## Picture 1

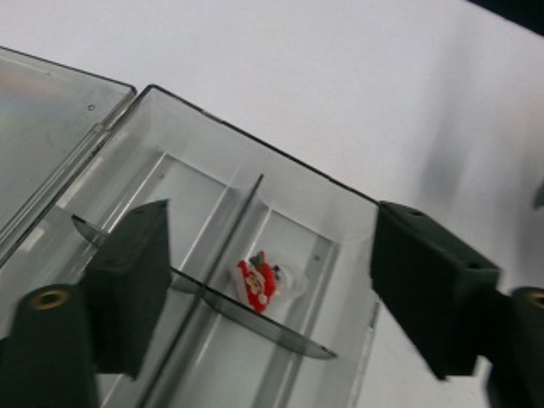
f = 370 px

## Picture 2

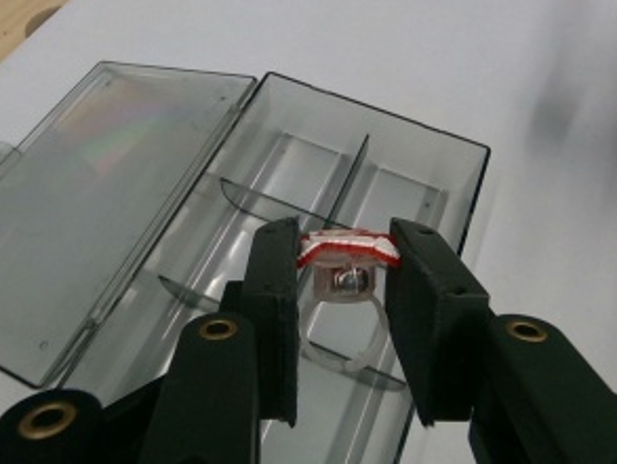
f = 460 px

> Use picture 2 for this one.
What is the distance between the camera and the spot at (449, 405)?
0.079 m
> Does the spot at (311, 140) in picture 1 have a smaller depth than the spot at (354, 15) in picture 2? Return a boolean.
true
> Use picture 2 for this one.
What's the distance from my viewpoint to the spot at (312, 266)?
0.096 m
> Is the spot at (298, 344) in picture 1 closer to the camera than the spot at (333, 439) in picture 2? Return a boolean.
true
